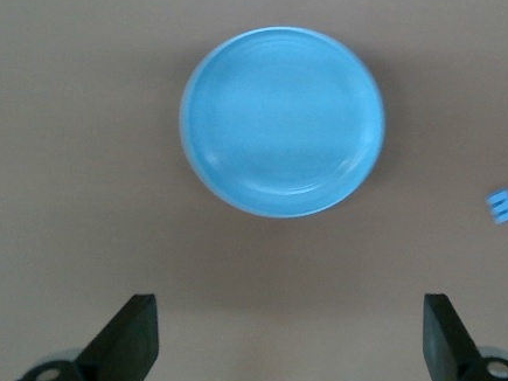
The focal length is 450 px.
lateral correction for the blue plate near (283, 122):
left
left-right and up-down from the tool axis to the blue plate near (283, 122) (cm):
2.8 to the left; 4.6 up
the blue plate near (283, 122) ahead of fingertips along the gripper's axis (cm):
30.8
